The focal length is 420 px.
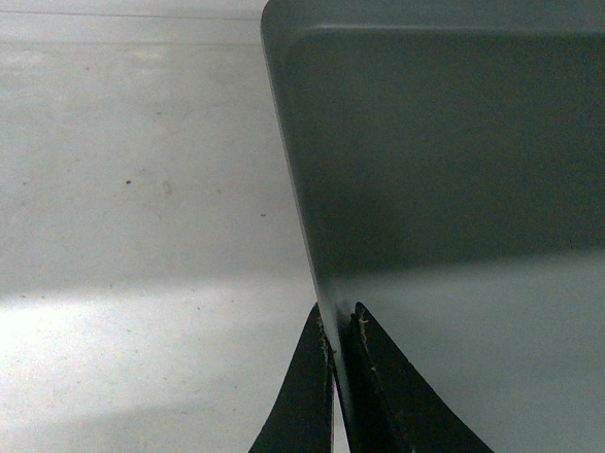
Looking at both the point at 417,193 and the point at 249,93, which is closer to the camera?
the point at 417,193

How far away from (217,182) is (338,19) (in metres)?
0.122

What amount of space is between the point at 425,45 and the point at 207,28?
0.209m

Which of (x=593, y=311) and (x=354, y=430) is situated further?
(x=593, y=311)

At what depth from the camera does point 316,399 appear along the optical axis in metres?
0.068

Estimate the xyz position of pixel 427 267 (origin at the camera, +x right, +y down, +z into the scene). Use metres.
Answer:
(0.035, 0.011, 0.117)

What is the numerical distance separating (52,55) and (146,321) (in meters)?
0.232

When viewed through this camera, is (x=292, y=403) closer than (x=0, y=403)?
Yes

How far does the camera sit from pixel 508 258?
0.123 meters

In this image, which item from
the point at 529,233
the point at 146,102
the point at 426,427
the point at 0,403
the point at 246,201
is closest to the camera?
the point at 426,427

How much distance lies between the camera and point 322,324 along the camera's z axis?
8.5cm

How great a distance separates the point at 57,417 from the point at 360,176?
0.156m

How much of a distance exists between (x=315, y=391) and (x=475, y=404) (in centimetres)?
4.8

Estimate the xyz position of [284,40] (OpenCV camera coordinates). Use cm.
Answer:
(-0.7, -7.1, 15.8)

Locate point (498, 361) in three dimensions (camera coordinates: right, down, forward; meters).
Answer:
(0.049, 0.034, 0.104)

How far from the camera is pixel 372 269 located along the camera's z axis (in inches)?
4.45

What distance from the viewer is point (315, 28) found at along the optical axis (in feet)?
0.541

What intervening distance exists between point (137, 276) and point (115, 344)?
0.036m

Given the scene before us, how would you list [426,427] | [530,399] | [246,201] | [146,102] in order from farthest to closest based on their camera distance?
[146,102] → [246,201] → [530,399] → [426,427]

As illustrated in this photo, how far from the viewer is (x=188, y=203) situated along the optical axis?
0.240 m

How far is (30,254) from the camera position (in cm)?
21.0

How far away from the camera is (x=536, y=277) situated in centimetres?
12.1

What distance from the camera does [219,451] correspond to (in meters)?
0.168
